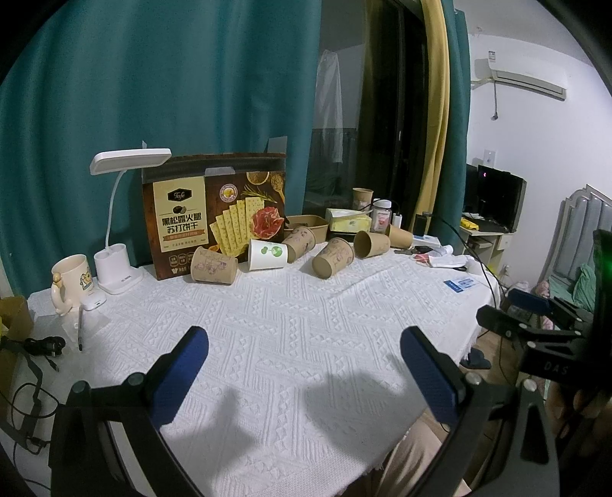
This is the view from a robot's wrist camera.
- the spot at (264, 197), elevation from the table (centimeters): 15.3
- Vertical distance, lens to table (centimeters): 26.1
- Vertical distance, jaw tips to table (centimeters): 17.2
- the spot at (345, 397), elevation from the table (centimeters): 0.0
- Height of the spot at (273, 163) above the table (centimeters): 23.2
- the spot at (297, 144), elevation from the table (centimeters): 28.5
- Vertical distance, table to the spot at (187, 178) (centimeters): 21.4
